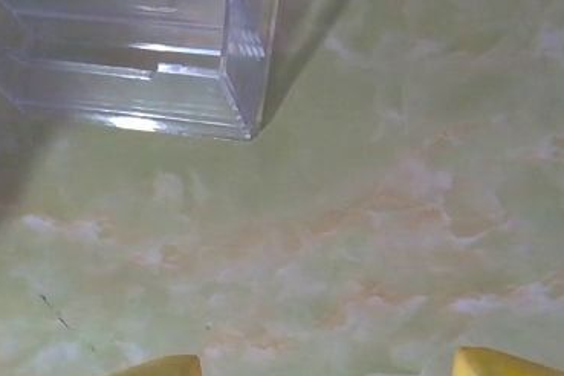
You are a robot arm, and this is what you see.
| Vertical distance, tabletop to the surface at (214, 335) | 0 mm |
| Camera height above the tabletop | 228 mm |
